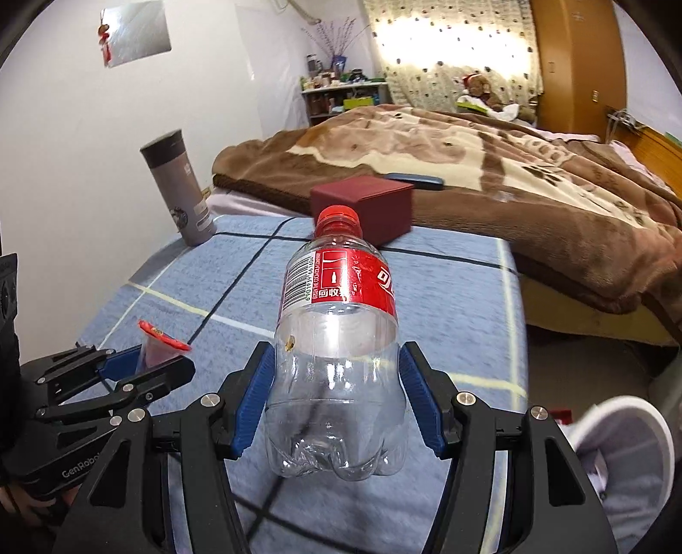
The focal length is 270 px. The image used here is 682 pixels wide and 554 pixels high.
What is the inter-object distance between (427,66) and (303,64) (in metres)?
1.097

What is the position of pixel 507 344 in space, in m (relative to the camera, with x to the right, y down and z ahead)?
(0.154, 0.061, 0.205)

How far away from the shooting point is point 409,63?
172.3 centimetres

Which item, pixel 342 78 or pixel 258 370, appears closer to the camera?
pixel 258 370

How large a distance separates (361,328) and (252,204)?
1.794 ft

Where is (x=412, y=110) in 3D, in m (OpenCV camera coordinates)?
(0.418, -0.960, 1.274)

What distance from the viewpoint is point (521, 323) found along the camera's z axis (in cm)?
22.6

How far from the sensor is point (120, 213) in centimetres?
84.7

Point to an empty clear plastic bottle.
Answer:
(338, 341)

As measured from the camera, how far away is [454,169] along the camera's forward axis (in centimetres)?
64.0

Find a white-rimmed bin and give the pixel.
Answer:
[621,445]

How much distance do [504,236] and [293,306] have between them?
1.513 ft

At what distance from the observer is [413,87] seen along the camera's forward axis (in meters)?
1.866

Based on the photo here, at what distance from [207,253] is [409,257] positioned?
305 mm

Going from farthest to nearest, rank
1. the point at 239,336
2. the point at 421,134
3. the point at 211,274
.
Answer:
the point at 421,134
the point at 211,274
the point at 239,336

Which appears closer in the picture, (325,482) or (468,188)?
(325,482)

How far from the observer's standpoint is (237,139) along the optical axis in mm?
1412

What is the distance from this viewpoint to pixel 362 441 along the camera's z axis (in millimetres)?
89

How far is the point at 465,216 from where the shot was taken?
459mm
